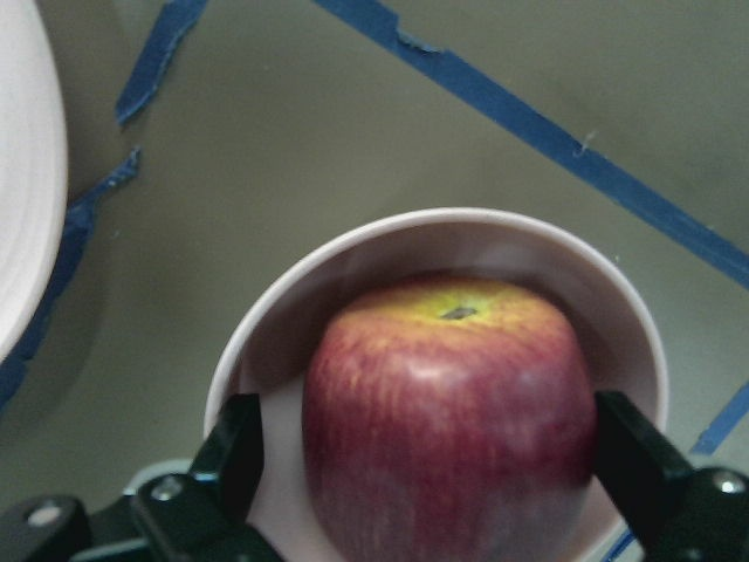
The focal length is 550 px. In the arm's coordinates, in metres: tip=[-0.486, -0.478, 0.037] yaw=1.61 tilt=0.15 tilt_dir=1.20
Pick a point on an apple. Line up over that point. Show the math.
Apple: at (448, 406)
Going straight down, the gripper lands at: (423, 411)
Gap right in the image ≈ 0.000 m
Gap up in the image ≈ 0.020 m
Image right, in the arm's axes = (cos(yaw), sin(yaw)) = (cos(1.61), sin(1.61)) = (-0.039, 0.999)
Image up, in the arm's axes = (-sin(yaw), cos(yaw)) = (-0.999, -0.039)
Move = gap right × image right + gap up × image up = 0.000 × (-0.039, 0.999) + 0.020 × (-0.999, -0.039) = (-0.020, -0.001) m
Goal = tip + move = (-0.486, -0.478) + (-0.020, -0.001) = (-0.506, -0.479) m
Length of the move = √((-0.020)² + (-0.001)²) = 0.02002 m
Lined up before moving (within 0.02 m)? 0.02002 ≥ 0.02, so no
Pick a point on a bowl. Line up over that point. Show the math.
Bowl: at (489, 242)
Going straight down, the gripper lands at: (423, 411)
Gap right in the image ≈ 0.024 m
Gap up in the image ≈ 0.045 m
Image right, in the arm's axes = (cos(yaw), sin(yaw)) = (cos(1.61), sin(1.61)) = (-0.039, 0.999)
Image up, in the arm's axes = (-sin(yaw), cos(yaw)) = (-0.999, -0.039)
Move = gap right × image right + gap up × image up = 0.024 × (-0.039, 0.999) + 0.045 × (-0.999, -0.039) = (-0.046, 0.022) m
Goal = tip + move = (-0.486, -0.478) + (-0.046, 0.022) = (-0.532, -0.456) m
Length of the move = √((-0.046)² + 0.022²) = 0.051 m
Lined up before moving (within 0.02 m)? 0.051 ≥ 0.02, so no
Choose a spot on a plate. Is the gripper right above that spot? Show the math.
Plate: at (32, 120)
Going straight down, the gripper lands at: (423, 411)
Gap right in the image ≈ -0.098 m
Gap up in the image ≈ 0.084 m
Image right, in the arm's axes = (cos(yaw), sin(yaw)) = (cos(1.61), sin(1.61)) = (-0.039, 0.999)
Image up, in the arm's axes = (-sin(yaw), cos(yaw)) = (-0.999, -0.039)
Move = gap right × image right + gap up × image up = -0.098 × (-0.039, 0.999) + 0.084 × (-0.999, -0.039) = (-0.080, -0.101) m
Goal = tip + move = (-0.486, -0.478) + (-0.080, -0.101) = (-0.566, -0.579) m
Length of the move = √((-0.080)² + (-0.101)²) = 0.129 m
Lined up (within 0.02 m)? 0.129 ≥ 0.02, so no
